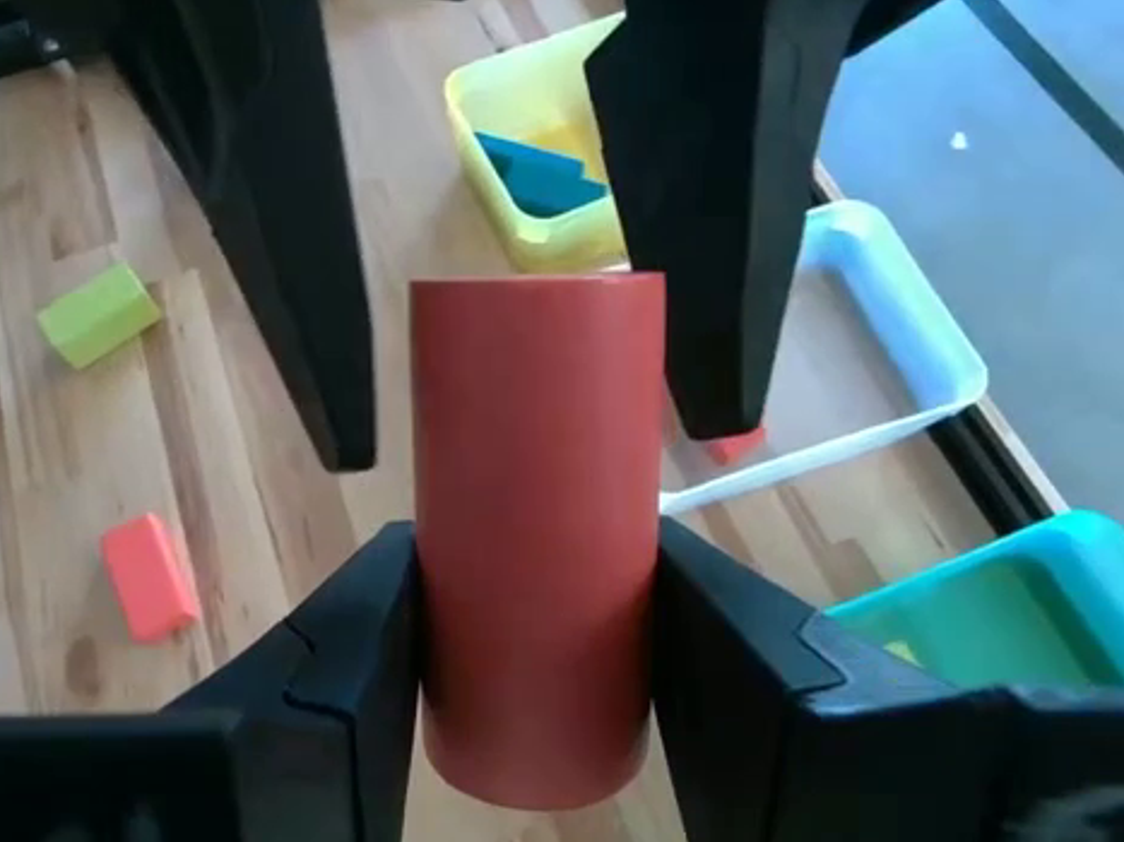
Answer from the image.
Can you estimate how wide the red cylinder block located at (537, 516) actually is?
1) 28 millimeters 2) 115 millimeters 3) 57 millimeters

1

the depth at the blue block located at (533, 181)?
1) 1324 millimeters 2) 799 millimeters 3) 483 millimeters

3

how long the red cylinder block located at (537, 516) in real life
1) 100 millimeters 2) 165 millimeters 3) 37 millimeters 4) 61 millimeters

4

